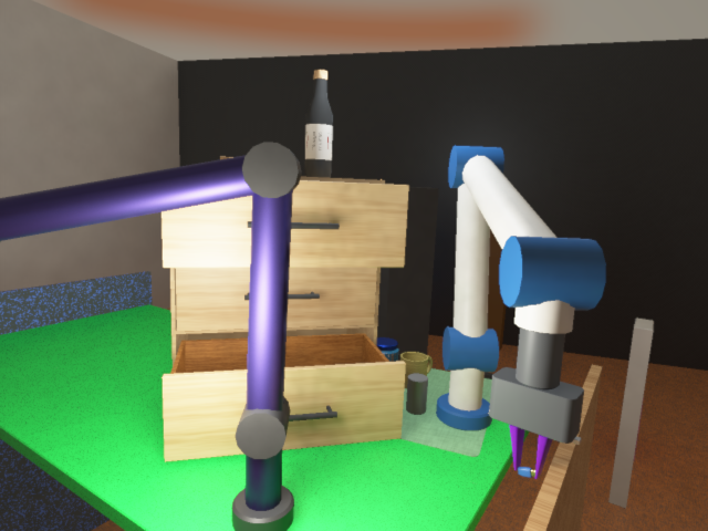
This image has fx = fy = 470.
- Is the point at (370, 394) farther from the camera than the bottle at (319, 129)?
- nope
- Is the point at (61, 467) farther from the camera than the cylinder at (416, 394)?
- nope
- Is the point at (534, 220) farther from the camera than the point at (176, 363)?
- nope
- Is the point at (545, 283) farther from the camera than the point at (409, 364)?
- nope
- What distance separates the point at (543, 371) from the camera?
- 59.1 cm
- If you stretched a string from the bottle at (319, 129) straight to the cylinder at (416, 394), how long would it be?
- 61.9 cm
